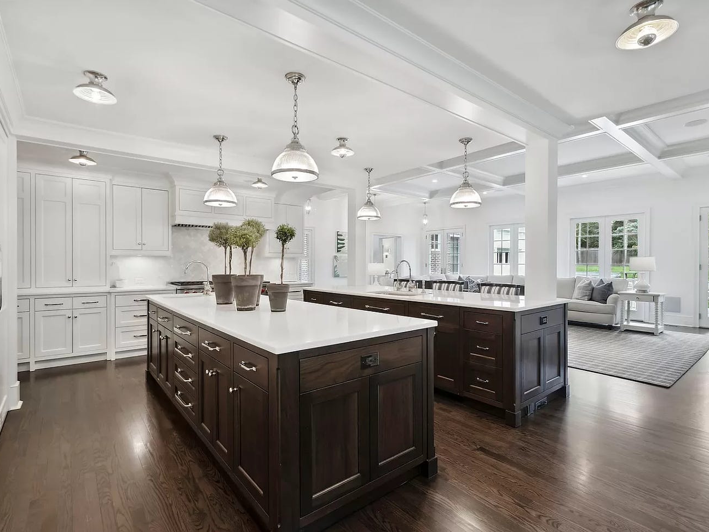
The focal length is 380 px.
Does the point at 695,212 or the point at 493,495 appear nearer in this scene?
the point at 493,495

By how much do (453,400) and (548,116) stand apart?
2752 millimetres

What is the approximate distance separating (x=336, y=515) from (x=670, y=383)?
3.75 m

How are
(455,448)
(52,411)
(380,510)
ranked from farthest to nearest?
(52,411), (455,448), (380,510)

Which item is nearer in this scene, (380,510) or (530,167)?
(380,510)

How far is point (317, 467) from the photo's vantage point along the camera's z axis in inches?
67.9

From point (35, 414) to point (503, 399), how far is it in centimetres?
382

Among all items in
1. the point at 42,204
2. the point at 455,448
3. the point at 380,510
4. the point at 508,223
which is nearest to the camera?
the point at 380,510

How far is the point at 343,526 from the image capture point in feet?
5.88

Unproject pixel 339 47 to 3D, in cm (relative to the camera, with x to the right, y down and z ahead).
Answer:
(-8, -125, 220)

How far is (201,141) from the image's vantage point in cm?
428

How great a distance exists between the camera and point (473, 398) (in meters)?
3.20

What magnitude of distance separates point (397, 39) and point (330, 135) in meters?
1.91

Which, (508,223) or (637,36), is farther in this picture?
(508,223)

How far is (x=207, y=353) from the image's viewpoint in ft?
7.55

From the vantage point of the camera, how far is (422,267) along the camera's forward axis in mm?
10613

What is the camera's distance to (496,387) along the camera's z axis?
303cm

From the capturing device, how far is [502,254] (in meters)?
9.25

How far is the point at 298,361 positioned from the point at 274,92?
2.31m

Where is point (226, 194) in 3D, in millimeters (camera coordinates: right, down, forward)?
(-1350, -750, 4044)

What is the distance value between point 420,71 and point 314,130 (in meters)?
1.70

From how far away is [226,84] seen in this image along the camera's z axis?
9.59 ft

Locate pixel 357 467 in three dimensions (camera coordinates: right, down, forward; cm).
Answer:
(1, 98, 186)
